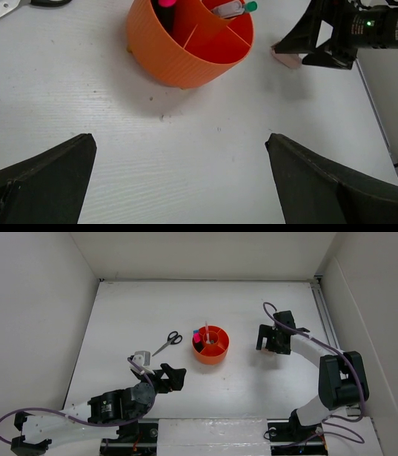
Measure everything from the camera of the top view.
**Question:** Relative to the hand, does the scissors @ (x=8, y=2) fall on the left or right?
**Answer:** left

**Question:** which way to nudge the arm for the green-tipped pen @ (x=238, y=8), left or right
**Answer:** right

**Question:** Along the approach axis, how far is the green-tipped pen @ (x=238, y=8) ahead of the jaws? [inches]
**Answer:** 6.9

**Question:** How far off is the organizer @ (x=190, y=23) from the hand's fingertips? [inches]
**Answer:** 8.1

